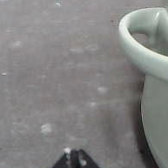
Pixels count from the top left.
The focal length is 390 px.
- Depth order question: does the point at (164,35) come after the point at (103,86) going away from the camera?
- No.
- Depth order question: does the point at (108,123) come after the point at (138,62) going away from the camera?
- Yes.
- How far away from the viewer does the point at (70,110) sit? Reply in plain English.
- 34.8 centimetres, roughly.
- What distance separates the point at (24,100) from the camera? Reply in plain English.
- 35.8 centimetres, roughly.
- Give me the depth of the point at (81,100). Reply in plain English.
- The depth is 35.9 centimetres.
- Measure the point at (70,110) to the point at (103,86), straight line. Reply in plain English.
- About 4.7 centimetres, straight-line.
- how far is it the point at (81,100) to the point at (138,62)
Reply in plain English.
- They're about 17.4 centimetres apart.
